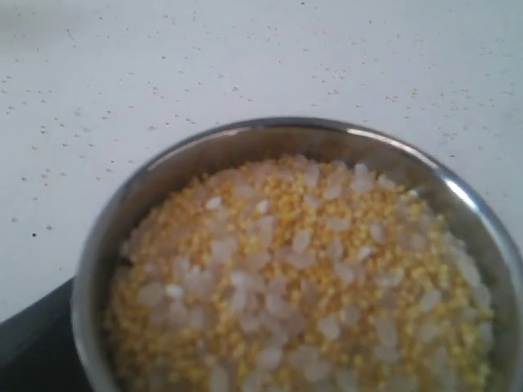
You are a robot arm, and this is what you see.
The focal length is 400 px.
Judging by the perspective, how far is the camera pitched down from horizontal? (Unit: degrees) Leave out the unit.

46

